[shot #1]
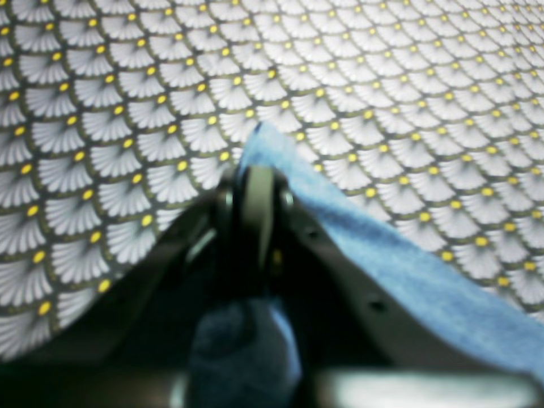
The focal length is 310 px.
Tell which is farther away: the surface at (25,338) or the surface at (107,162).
surface at (107,162)
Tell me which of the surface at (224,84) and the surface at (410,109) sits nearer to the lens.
surface at (224,84)
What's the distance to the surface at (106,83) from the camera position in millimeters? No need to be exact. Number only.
196
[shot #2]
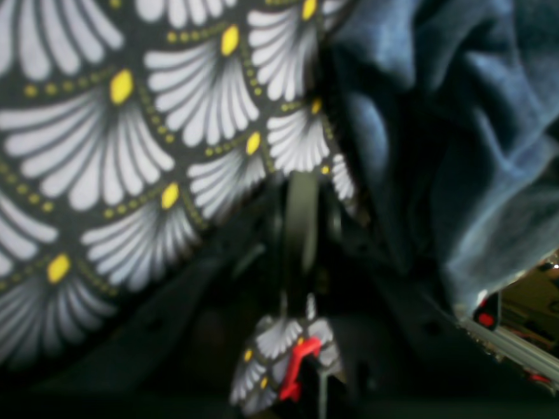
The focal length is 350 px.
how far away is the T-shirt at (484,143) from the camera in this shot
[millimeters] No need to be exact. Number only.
113
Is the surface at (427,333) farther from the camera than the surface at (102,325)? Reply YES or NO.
NO
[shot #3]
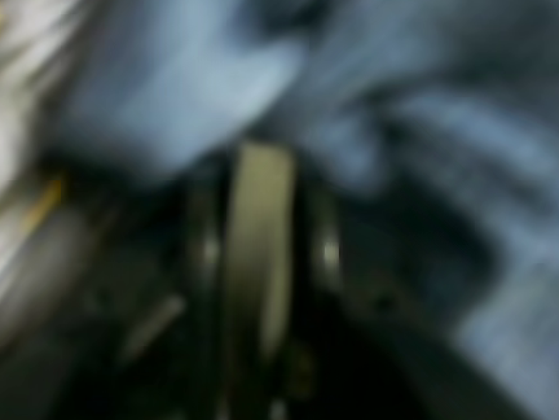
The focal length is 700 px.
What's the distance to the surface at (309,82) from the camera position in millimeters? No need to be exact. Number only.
122
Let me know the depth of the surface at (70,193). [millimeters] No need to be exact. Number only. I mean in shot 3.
110
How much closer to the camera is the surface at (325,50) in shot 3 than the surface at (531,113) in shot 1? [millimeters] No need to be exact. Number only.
161
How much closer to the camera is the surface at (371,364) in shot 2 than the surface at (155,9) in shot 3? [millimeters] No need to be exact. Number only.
27
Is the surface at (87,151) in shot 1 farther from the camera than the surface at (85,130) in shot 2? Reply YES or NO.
YES
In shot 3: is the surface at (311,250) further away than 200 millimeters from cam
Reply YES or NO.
NO
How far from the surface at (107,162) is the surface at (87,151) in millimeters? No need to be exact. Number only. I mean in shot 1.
14
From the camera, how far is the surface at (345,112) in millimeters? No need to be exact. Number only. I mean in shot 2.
120
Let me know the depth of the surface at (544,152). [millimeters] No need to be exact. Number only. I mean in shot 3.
130
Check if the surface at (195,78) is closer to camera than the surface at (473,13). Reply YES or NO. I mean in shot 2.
YES
